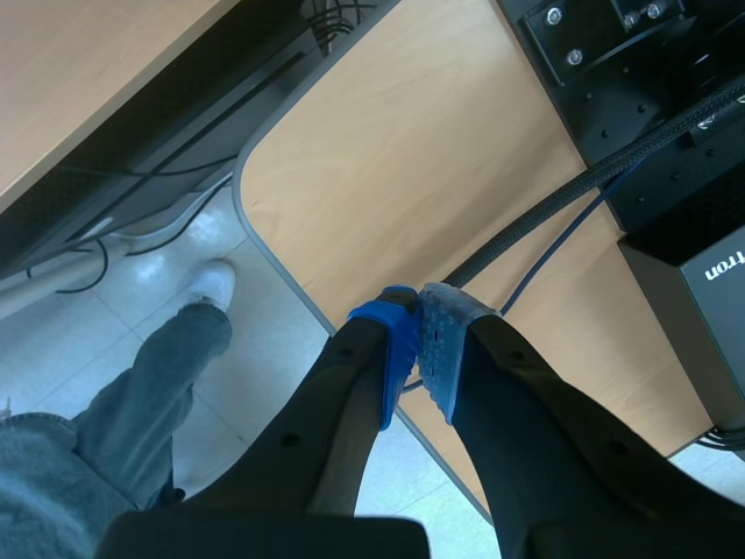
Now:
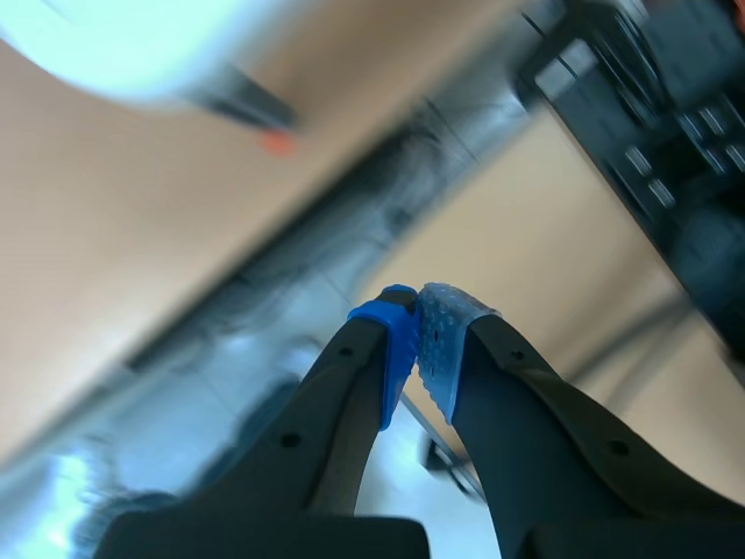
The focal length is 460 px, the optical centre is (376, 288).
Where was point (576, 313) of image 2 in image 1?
[481, 194]
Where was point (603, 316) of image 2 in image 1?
[509, 197]
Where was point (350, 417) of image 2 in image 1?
on the gripper
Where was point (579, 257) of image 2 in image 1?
[486, 130]
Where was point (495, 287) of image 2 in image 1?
[395, 161]
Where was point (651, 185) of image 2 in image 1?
[565, 46]
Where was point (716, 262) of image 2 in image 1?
[624, 138]
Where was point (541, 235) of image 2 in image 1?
[447, 102]
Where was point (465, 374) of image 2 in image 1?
on the gripper
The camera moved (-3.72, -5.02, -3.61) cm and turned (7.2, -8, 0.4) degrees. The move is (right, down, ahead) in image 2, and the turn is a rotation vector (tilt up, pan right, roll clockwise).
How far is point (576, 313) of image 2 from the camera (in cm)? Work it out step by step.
In image 1: (481, 194)
Lens distortion: small
Corrected for the turn = (481, 194) rotated by (-7.2, 8, -0.4) degrees = (548, 249)
Disparity in y = 249 − 313 = -64 px
Pixels from centre = 249 − 288 = -39 px
Depth = (focal length × move down − pixels from centre × move ahead) ÷ disparity = (460 × (-5.02) − (-39) × (-3.61)) ÷ (-64) = (-2309.2 − 140.79) ÷ (-64) = -2449.99 ÷ (-64) = 38.3 cm
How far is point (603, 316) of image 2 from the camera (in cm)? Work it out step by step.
In image 1: (509, 197)
Lens distortion: small
Corrected for the turn = (509, 197) rotated by (-7.2, 8, -0.4) degrees = (579, 252)
Disparity in y = 252 − 316 = -64 px
Pixels from centre = 252 − 288 = -36 px
Depth = (focal length × move down − pixels from centre × move ahead) ÷ disparity = (460 × (-5.02) − (-36) × (-3.61)) ÷ (-64) = (-2309.2 − 129.96) ÷ (-64) = -2439.16 ÷ (-64) = 38.1 cm
